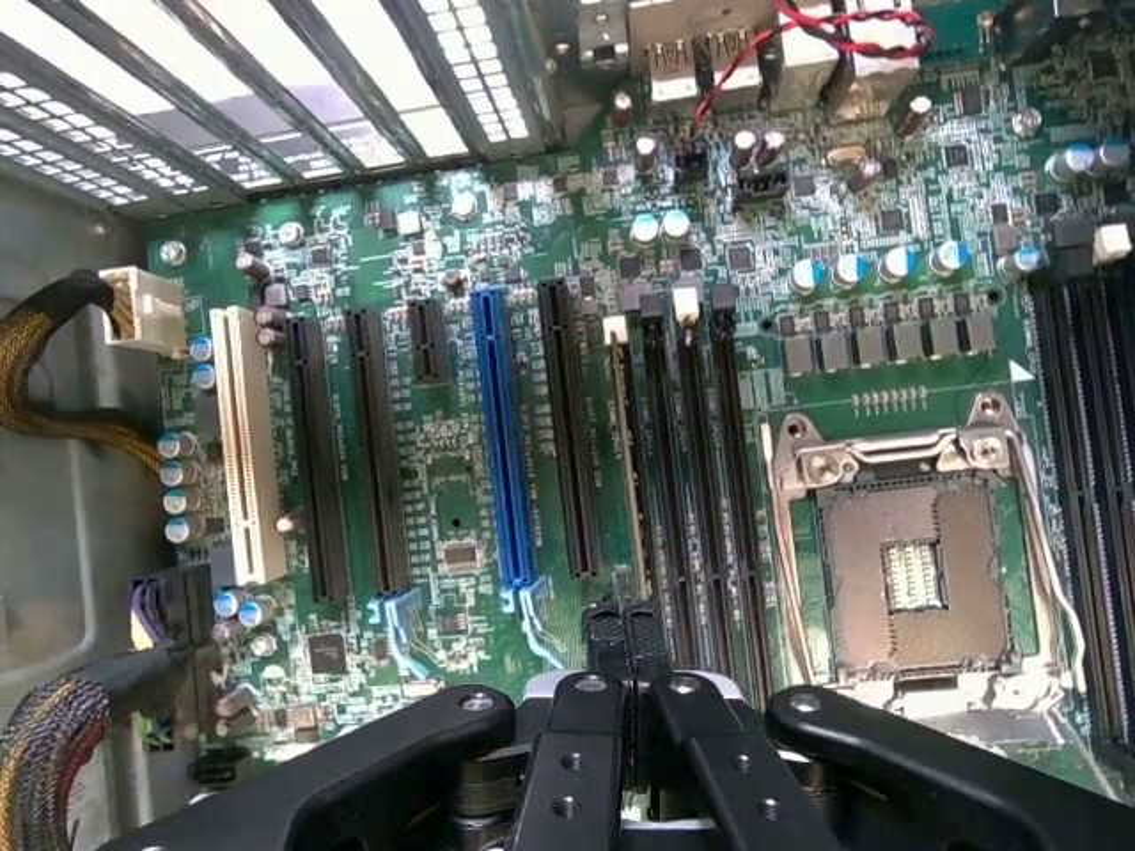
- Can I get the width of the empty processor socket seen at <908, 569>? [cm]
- 4.8 cm.
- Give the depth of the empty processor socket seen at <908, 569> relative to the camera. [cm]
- 20.5 cm.
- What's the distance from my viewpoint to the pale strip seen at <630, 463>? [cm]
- 21.2 cm.
